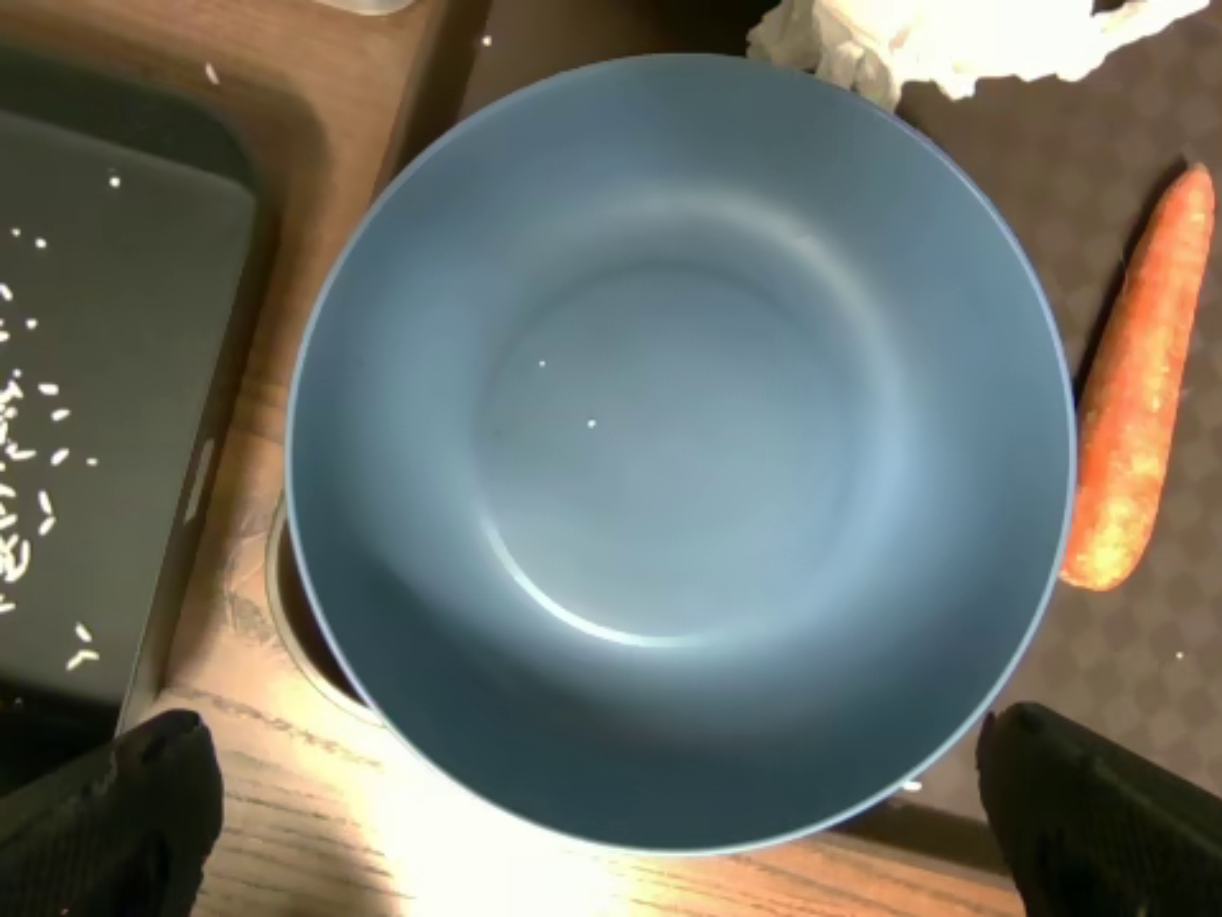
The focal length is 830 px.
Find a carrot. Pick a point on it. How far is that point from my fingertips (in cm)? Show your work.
Where the fingertips would meet: pixel (586, 752), depth: about 9.5 cm
Carrot: pixel (1134, 385), depth: about 24.4 cm
Ahead = object depth - fingertip depth = 24.4 - 9.5 = 14.9 cm
Right of the fingertips: about 16.1 cm
Down from the fingertips: about -5.6 cm
Total distance = sqrt(ahead^2 + right^2 + down^2) = sqrt(14.9^2 + 16.1^2 + (-5.6)^2) = 22.6 cm
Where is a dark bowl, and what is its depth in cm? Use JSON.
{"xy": [681, 416], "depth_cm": 25.2}
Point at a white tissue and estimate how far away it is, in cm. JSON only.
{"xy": [874, 47], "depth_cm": 23.4}
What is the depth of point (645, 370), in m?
0.25
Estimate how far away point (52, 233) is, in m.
0.23
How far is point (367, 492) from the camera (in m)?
0.22
